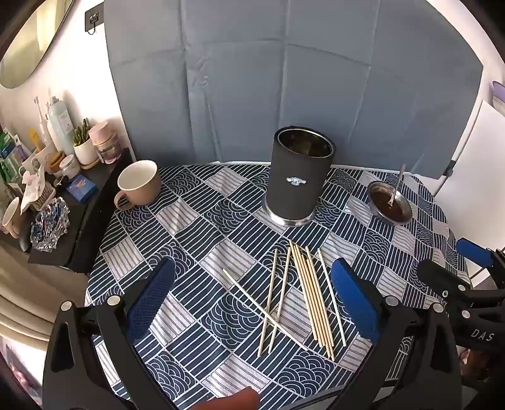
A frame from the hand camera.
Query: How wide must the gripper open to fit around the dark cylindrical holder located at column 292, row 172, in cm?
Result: My estimate is 9.6 cm.
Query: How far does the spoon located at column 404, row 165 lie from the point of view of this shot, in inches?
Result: Around 17.5 in.
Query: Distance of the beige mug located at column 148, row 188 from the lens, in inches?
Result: Estimated at 14.4 in.
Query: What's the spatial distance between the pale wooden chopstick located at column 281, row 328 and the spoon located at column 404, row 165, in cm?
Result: Approximately 55.1 cm.
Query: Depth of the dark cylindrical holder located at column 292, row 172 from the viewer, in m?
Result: It's about 0.300 m away.
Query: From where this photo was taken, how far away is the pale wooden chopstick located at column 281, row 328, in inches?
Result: The pale wooden chopstick located at column 281, row 328 sits about 9.8 in away.
